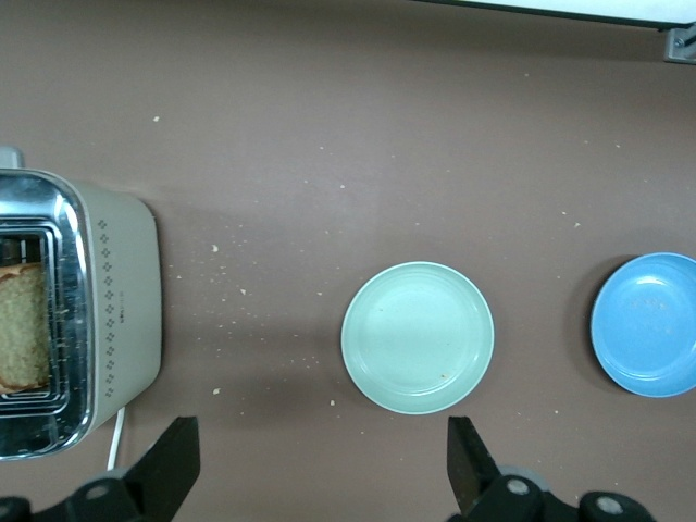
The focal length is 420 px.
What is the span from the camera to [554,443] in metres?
0.588

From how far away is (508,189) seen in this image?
566 mm

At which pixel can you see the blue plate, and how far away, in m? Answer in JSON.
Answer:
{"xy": [651, 324], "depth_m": 0.582}

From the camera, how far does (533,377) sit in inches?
22.86

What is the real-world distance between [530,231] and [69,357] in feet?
1.785

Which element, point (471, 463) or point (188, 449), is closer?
point (471, 463)

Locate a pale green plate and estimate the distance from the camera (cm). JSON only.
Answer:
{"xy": [419, 338], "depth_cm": 56.0}

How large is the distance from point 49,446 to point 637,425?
0.712 meters

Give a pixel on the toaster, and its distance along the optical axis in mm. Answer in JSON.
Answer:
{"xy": [114, 306], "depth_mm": 400}

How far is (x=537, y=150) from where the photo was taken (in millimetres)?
567

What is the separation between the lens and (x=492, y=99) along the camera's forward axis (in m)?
0.559

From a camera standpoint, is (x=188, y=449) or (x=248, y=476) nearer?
(x=188, y=449)

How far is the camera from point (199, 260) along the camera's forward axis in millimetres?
538

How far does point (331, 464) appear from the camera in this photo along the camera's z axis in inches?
22.22

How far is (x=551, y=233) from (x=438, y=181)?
0.173 m

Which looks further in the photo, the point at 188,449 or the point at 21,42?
the point at 21,42

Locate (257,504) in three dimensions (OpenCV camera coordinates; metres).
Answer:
(-0.126, 0.318, 0.559)

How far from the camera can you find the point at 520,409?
1.908 feet

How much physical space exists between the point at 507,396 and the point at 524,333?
91mm

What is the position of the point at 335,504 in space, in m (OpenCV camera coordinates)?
(-0.022, 0.323, 0.567)
